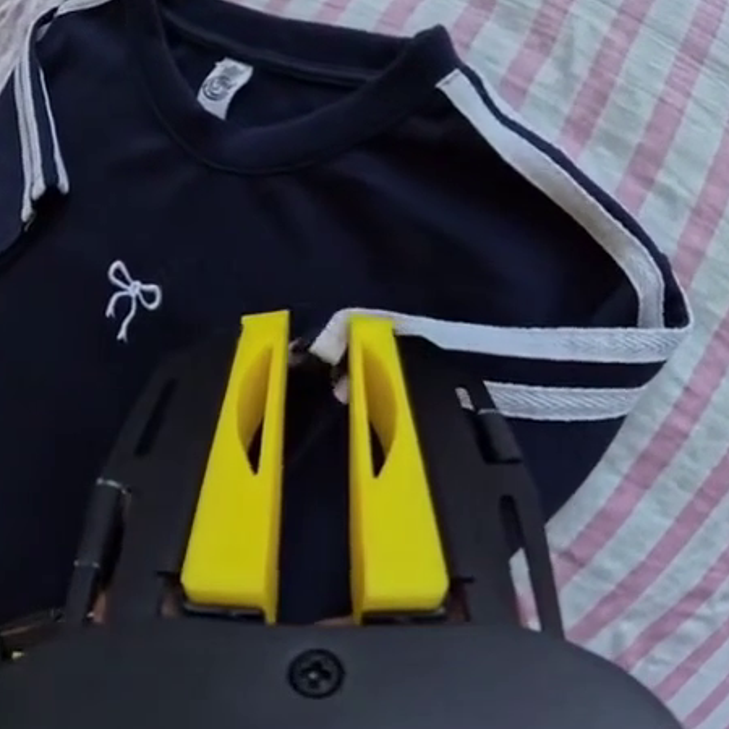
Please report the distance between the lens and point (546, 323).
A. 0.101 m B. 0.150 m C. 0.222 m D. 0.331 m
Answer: C. 0.222 m
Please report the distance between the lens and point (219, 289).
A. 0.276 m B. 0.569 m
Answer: A. 0.276 m
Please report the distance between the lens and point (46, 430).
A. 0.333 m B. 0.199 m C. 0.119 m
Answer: A. 0.333 m
